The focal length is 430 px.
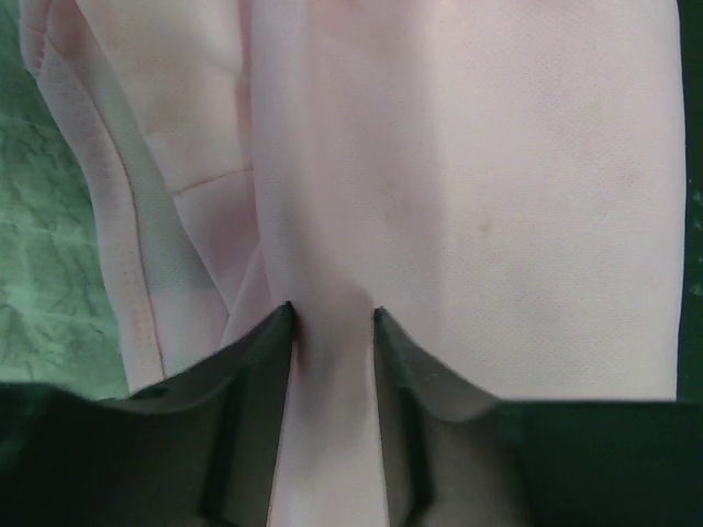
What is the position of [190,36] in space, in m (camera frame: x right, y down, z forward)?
(-0.056, -0.080, 0.149)

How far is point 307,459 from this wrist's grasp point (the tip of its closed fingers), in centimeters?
5.6

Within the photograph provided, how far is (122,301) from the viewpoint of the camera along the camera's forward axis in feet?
0.51

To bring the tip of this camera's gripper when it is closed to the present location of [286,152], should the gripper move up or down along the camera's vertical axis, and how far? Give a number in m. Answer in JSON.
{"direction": "up", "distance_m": 0.055}

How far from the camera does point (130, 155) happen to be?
151mm

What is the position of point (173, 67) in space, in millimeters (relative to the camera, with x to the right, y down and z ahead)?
(-62, -70, 149)

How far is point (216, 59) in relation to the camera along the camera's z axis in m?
0.15

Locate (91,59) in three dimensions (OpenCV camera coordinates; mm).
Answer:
(-88, -70, 145)

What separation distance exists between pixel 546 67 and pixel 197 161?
130mm

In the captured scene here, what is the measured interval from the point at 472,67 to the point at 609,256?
0.09m

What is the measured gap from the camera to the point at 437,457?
0.05 m

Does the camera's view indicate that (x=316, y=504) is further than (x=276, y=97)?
Yes

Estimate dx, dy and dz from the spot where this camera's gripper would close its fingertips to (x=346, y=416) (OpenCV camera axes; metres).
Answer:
(0.005, 0.038, 0.010)

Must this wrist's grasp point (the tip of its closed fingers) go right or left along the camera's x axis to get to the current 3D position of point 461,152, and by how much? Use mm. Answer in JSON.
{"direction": "right", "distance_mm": 45}

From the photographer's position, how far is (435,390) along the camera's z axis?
0.08m

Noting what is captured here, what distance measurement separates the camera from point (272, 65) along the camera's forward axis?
13.8 centimetres

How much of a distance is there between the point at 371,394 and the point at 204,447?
104 millimetres

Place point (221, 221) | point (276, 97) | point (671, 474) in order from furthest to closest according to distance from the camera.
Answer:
point (221, 221) → point (276, 97) → point (671, 474)

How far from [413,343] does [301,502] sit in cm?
9.4

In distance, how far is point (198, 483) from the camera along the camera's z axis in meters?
0.06

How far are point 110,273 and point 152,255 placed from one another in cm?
1.6

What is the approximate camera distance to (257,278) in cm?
15.9

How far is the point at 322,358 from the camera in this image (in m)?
0.15

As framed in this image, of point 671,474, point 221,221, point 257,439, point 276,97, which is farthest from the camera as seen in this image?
point 221,221

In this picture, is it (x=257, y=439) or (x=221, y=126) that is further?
(x=221, y=126)

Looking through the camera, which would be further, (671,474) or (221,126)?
(221,126)

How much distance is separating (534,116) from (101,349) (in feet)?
0.59
